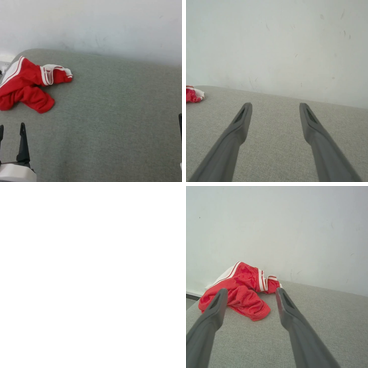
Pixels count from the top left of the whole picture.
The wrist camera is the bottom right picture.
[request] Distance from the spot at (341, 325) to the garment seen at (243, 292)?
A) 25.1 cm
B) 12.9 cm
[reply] A
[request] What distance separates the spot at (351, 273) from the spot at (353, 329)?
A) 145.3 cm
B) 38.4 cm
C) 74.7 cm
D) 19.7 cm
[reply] B
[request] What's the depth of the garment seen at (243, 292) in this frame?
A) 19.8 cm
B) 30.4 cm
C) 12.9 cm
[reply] B
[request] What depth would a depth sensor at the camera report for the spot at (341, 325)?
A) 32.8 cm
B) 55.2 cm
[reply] A
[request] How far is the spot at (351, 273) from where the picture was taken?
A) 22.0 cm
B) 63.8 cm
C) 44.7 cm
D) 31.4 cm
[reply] B
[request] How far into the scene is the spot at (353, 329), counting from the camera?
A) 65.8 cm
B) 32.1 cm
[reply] B
